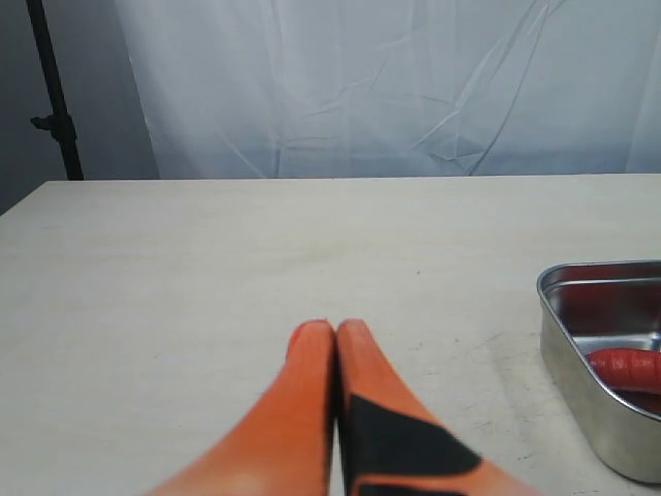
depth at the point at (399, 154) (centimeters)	75.1
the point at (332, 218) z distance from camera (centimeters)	59.8
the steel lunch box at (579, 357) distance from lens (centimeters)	29.3
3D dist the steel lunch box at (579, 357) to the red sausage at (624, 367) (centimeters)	8.0
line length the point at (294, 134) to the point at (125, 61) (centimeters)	25.7
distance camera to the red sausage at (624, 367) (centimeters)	34.6
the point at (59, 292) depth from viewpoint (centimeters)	48.4
